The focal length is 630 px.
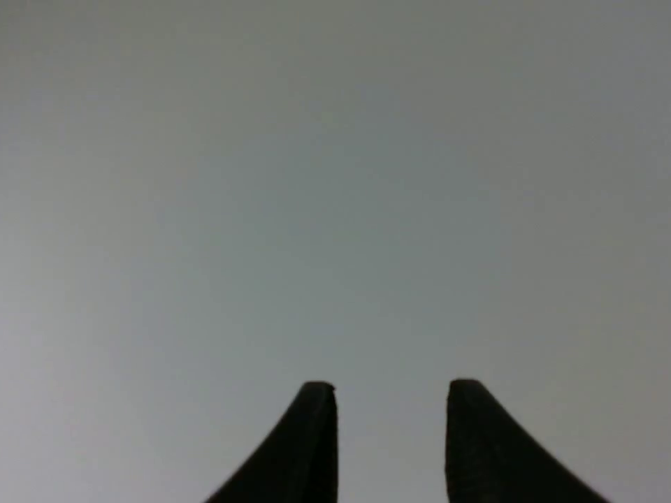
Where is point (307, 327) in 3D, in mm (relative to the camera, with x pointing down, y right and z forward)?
(50, -18, 411)

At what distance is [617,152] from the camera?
0.39 m

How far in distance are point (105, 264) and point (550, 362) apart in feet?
0.97

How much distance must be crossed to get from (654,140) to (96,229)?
1.205 feet

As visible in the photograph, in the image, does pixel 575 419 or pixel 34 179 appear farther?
pixel 34 179

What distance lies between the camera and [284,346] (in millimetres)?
412

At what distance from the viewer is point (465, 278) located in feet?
1.31

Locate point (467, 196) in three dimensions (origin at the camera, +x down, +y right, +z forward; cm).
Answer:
(-3.5, 8.5, 40.4)

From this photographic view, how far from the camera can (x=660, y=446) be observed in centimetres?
37.3

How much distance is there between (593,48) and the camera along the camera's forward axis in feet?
1.32

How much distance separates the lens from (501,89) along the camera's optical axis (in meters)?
0.41

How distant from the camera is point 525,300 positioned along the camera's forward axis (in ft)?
1.29

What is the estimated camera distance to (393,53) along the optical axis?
42.1cm

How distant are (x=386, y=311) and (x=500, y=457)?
0.32 metres

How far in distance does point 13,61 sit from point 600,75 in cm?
39.6

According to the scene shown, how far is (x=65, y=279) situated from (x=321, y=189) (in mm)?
182

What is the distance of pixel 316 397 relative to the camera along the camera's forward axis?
108 millimetres

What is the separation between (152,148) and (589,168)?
28.7 centimetres

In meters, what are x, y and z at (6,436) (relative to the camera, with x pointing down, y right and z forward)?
(0.123, -0.218, 0.432)
